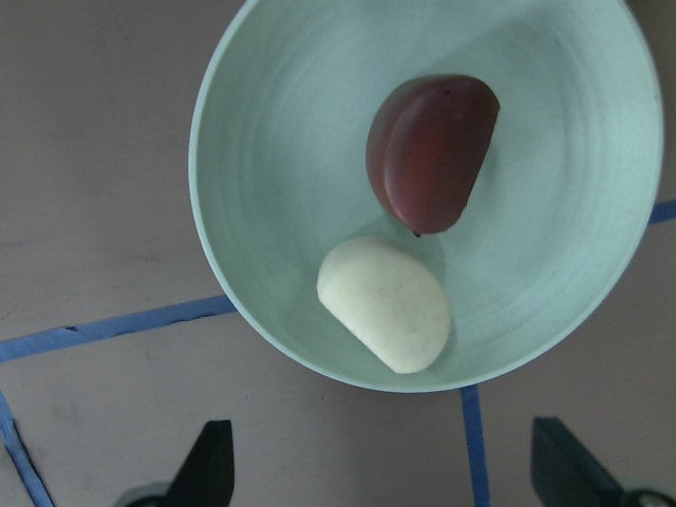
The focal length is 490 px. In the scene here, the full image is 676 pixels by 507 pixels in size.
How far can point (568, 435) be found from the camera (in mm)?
132

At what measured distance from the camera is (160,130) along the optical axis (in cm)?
21.0

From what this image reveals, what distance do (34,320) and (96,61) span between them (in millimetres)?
124

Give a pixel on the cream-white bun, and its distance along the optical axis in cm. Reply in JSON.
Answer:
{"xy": [386, 302], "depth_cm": 20.1}

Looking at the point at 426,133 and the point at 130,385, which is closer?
the point at 426,133

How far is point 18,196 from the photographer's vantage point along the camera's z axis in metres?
0.214

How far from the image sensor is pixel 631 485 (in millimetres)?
297

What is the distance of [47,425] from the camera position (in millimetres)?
250

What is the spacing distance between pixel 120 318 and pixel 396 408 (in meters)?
0.149

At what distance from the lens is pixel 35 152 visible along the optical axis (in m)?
0.208

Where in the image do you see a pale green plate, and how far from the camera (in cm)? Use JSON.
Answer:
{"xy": [276, 158], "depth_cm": 21.3}

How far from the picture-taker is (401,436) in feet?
0.890

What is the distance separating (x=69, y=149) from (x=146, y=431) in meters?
0.147

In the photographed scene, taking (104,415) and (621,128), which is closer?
(621,128)

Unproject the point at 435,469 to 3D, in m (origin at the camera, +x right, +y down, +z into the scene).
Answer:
(0.053, 0.125, 0.280)

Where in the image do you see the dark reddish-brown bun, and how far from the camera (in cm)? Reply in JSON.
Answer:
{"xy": [428, 151], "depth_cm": 18.2}

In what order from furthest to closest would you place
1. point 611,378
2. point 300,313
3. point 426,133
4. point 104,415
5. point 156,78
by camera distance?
point 611,378
point 104,415
point 300,313
point 156,78
point 426,133

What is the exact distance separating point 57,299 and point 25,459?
0.096 meters

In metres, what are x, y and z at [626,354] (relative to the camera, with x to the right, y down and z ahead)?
(0.156, 0.056, 0.267)

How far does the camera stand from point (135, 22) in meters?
0.197
